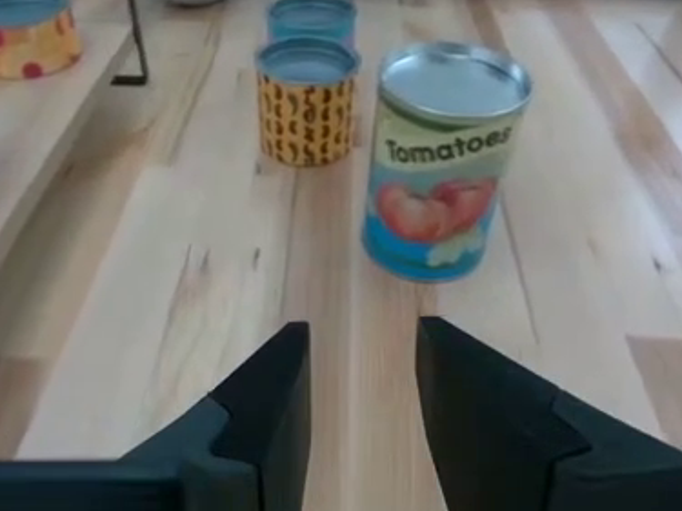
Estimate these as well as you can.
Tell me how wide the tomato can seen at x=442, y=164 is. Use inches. about 2.4 in
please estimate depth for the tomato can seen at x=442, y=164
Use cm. about 25.4 cm
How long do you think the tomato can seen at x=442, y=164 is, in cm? about 11.4 cm
